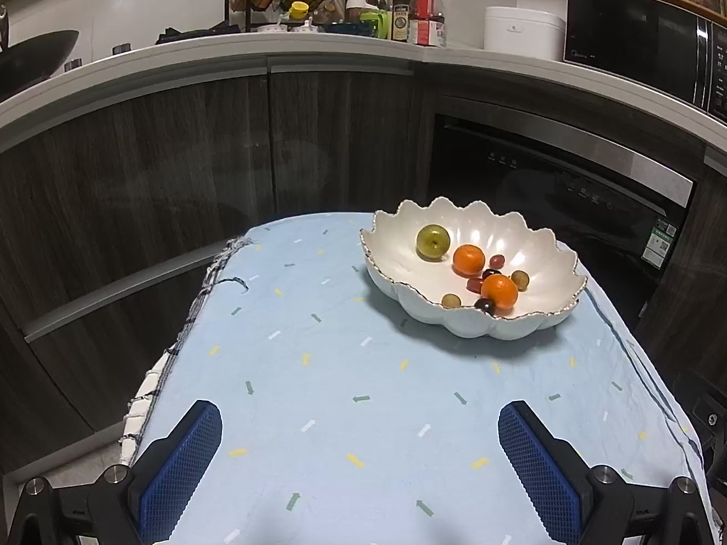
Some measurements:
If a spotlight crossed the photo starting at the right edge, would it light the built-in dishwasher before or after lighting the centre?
Before
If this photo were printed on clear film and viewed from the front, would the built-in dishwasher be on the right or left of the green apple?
Right
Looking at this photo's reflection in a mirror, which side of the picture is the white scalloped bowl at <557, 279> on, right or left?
Left
